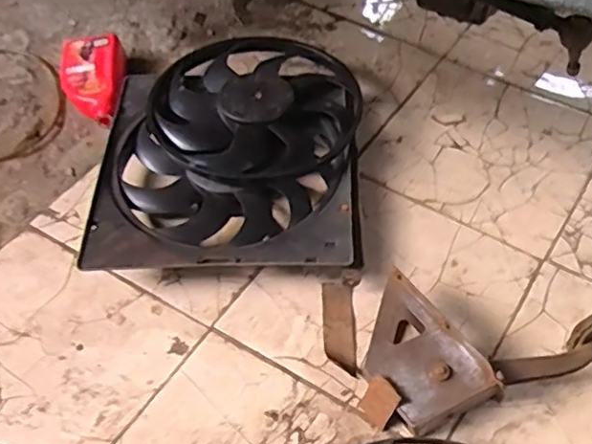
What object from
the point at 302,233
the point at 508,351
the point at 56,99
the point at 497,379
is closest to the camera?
the point at 497,379

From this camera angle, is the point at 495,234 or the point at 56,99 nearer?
the point at 495,234

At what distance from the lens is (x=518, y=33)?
1303 millimetres

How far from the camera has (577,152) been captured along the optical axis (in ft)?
3.650

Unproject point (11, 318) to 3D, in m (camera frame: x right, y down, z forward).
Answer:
(-0.415, 0.148, 0.942)

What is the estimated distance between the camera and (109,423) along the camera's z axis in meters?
0.836

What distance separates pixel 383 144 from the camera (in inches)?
45.61

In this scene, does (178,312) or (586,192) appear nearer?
(178,312)

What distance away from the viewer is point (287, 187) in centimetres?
101.2

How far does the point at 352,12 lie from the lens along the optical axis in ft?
4.570

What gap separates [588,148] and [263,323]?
27.76 inches

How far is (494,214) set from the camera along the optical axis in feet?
3.414

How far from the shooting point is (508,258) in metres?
0.979

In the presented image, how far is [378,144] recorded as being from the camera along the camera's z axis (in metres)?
1.159

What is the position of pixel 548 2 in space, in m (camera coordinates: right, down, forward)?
(0.249, -0.213, 0.587)

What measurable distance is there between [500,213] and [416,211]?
0.152 metres

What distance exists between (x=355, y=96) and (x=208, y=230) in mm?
369

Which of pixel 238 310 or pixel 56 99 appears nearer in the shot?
pixel 238 310

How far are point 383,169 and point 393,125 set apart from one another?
0.117m

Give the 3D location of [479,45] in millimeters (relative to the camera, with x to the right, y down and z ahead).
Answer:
(402, -376, 1303)

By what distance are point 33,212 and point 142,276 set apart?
232 millimetres

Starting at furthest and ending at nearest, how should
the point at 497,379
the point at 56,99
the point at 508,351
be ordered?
the point at 56,99
the point at 508,351
the point at 497,379

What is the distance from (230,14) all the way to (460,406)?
0.993 metres
